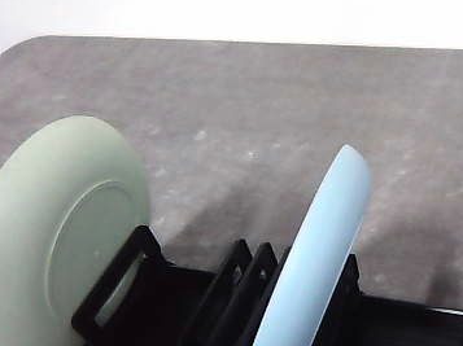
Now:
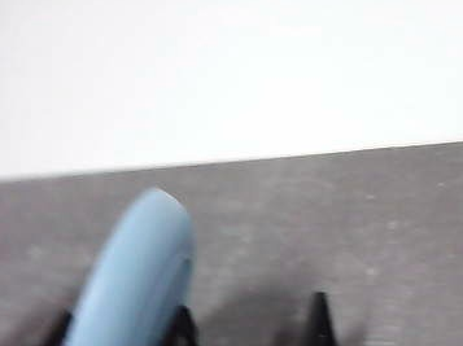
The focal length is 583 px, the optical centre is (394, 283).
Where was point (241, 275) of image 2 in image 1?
[401, 200]
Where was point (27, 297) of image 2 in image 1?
[195, 189]
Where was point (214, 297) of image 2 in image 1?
[372, 224]
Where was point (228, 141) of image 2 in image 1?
[395, 26]
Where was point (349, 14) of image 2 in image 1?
out of view
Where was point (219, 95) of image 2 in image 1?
out of view
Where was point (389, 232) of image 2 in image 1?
out of view
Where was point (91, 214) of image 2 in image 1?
[252, 98]
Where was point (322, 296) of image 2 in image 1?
out of view
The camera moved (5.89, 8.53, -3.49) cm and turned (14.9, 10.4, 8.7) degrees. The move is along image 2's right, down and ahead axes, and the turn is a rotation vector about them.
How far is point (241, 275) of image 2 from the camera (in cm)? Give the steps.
In image 1: (401, 200)
Lens distortion: small
Without the rotation = (401, 200) rotated by (-14.9, -10.4, -8.7) degrees = (293, 360)
Disparity in y = 360 - 275 = 85 px
Pixels from centre = 360 - 283 = 77 px
Depth = (focal length × move down - pixels from centre × move ahead) / disparity = (583 × 8.53 - 77 × (-3.49)) / 85 = (4972.99 - (-268.73)) / 85 = 5241.72 / 85 = 61.7 cm
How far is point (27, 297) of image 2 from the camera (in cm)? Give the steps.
In image 1: (195, 189)
Lens distortion: small
Without the rotation = (195, 189) rotated by (-14.9, -10.4, -8.7) degrees = (66, 382)
Disparity in y = 382 - 297 = 85 px
Pixels from centre = 382 - 283 = 99 px
Depth = (focal length × move down - pixels from centre × move ahead) / disparity = (583 × 8.53 - 99 × (-3.49)) / 85 = (4972.99 - (-345.51)) / 85 = 5318.5 / 85 = 62.6 cm
